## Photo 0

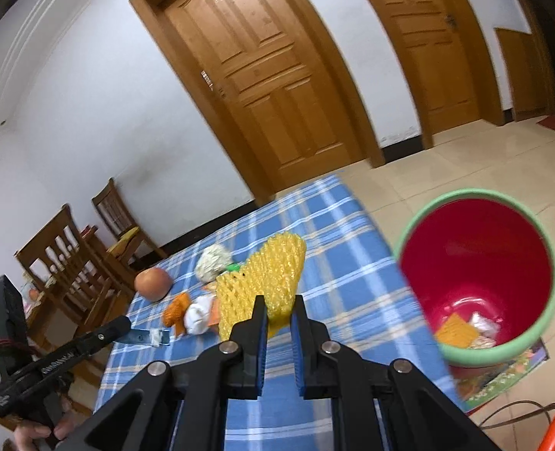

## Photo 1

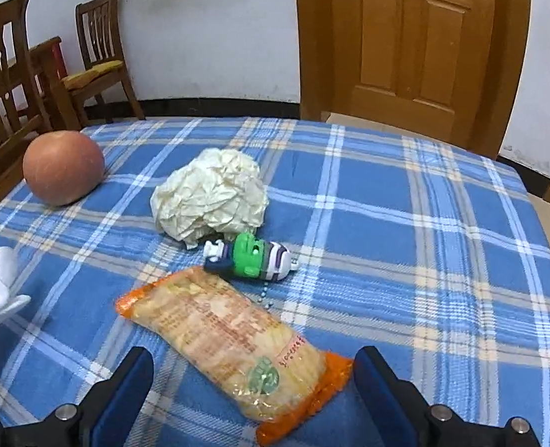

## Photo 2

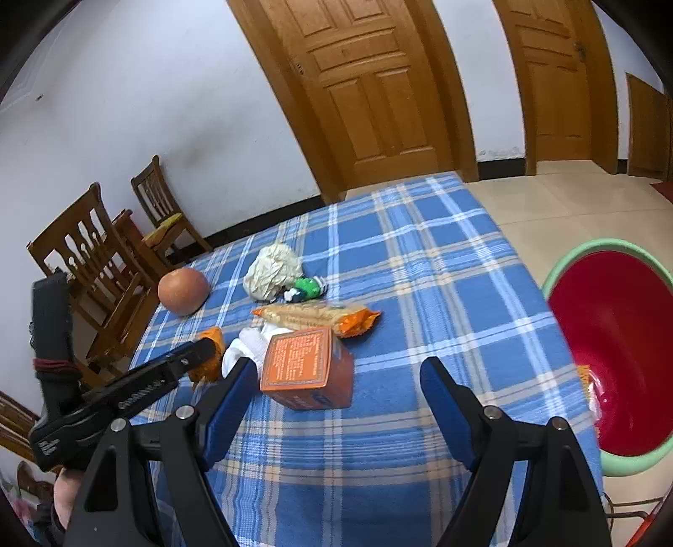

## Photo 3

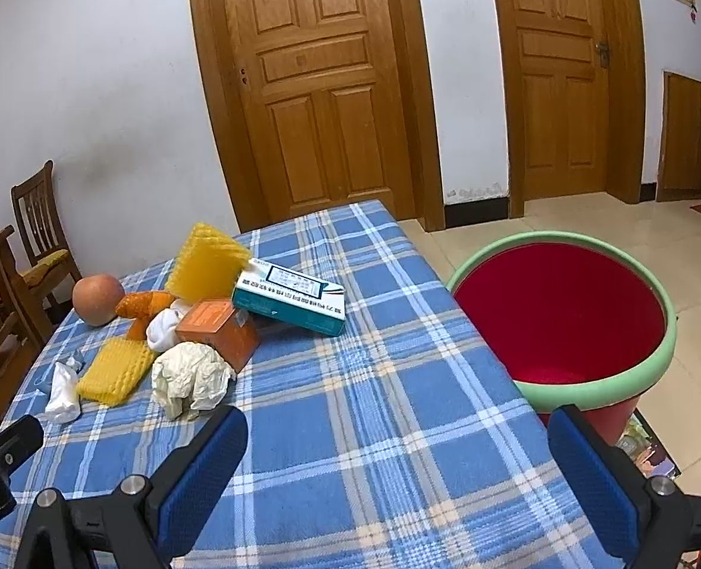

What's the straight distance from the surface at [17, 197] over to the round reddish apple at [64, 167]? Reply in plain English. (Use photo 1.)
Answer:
The round reddish apple at [64, 167] lies at a distance from the surface at [17, 197] of about 13.7 cm.
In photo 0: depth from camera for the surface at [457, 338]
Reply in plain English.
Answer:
From the lens, the surface at [457, 338] is about 29.8 cm away.
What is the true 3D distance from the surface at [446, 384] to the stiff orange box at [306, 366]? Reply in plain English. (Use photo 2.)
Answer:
distance from the surface at [446, 384] to the stiff orange box at [306, 366] is roughly 9.0 cm
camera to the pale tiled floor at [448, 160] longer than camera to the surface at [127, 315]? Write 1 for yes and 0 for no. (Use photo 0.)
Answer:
1
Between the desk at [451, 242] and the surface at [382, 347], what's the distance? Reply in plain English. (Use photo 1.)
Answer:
The 3D distance between the desk at [451, 242] and the surface at [382, 347] comes to 8.9 cm.
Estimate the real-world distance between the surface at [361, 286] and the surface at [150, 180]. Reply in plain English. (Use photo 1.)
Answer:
The distance separating the surface at [361, 286] and the surface at [150, 180] is roughly 18.5 cm.
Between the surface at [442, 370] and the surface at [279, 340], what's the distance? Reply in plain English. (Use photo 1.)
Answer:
Measured in 3D, the distance from the surface at [442, 370] to the surface at [279, 340] is 8.1 cm.
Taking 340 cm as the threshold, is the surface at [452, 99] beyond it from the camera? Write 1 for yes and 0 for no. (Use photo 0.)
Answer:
0
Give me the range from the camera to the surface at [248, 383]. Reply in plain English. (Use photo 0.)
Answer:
The surface at [248, 383] lies at roughly 6.1 cm from the camera.
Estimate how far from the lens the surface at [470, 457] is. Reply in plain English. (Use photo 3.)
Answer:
From where the picture was taken, the surface at [470, 457] is about 17.3 cm away.
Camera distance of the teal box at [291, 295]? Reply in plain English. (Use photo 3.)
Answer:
The image puts the teal box at [291, 295] at a depth of 28.1 cm.
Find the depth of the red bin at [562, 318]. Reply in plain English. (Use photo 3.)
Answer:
The depth of the red bin at [562, 318] is 42.2 cm.
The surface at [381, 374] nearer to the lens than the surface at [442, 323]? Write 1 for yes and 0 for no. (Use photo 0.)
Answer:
1
